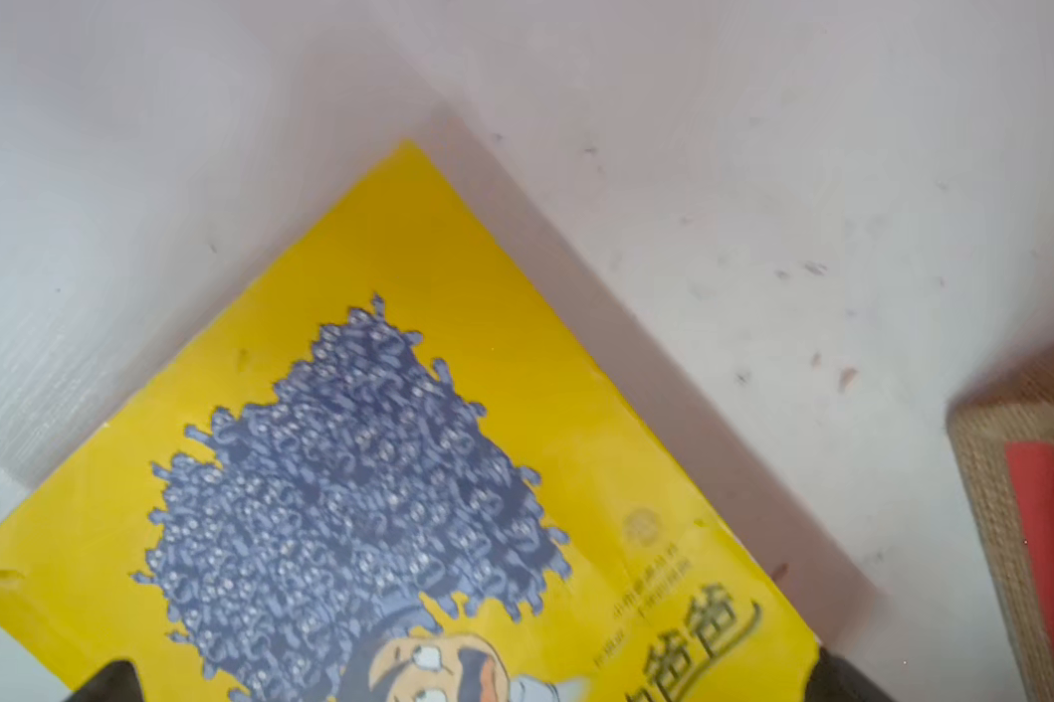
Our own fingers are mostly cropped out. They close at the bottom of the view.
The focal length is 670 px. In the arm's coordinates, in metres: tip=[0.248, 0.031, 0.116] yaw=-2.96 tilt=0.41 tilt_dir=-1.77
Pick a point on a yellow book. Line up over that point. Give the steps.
Yellow book: pixel (440, 562)
Spot straight below the gripper: (421, 518)
Offset right in the image ~ 0.004 m
Offset up in the image ~ -0.011 m
Image right, in the arm's axes = (cos(yaw), sin(yaw)) = (cos(-2.96), sin(-2.96)) = (-0.984, -0.181)
Image up, in the arm's axes = (-sin(yaw), cos(yaw)) = (0.181, -0.984)
Move = offset right * image right + offset up * image up = 0.004 * (-0.984, -0.181) + (-0.011) * (0.181, -0.984) = (-0.006, 0.010) m
New position = tip + move = (0.248, 0.031) + (-0.006, 0.010) = (0.242, 0.041) m
Distance to move = sqrt((-0.006)**2 + 0.010**2) = 0.012 m
Lined up before the move (within 0.02 m)? 0.012 < 0.02, so yes
